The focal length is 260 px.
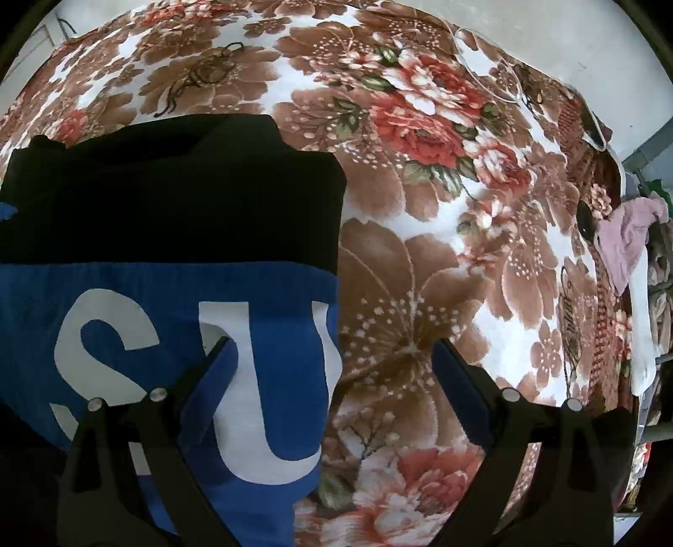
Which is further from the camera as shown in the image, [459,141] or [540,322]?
[459,141]

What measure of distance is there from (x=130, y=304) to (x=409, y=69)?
1.543 ft

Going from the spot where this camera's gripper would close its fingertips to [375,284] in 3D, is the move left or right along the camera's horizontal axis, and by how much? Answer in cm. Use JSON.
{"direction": "right", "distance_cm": 3.1}

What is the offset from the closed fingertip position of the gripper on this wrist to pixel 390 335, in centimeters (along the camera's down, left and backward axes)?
(1.3, -4.1, -6.6)

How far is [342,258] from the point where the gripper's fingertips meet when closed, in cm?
9.7

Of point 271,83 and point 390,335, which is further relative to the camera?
point 271,83

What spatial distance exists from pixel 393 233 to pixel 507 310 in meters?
0.152

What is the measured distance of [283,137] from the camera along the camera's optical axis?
0.237m

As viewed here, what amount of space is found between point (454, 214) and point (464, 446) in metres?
0.233

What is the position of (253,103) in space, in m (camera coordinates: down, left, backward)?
(-0.199, 0.097, -0.245)

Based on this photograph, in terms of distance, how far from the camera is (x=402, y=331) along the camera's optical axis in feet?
0.652

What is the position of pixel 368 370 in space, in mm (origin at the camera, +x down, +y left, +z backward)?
(72, -24, -181)

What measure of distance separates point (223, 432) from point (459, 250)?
0.811 feet

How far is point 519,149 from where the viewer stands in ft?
1.065

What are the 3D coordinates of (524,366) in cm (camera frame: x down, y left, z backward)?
(10.4, -20.9, -21.6)

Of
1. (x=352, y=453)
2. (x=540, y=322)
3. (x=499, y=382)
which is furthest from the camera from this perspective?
(x=540, y=322)

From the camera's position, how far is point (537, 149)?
337mm

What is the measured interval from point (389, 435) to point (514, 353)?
6.36 inches

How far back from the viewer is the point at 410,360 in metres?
0.188

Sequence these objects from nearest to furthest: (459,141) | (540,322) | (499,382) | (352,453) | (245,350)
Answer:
(245,350), (352,453), (499,382), (540,322), (459,141)

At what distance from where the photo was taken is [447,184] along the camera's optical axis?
26.2 cm

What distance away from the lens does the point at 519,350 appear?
22.0 cm

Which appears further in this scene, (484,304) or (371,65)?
(371,65)

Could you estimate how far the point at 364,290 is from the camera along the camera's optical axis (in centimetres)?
20.6

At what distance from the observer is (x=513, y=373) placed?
0.690 feet

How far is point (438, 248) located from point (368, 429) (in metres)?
0.174

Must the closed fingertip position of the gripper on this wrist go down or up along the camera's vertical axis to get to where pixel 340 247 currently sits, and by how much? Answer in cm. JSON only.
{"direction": "up", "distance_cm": 5.8}
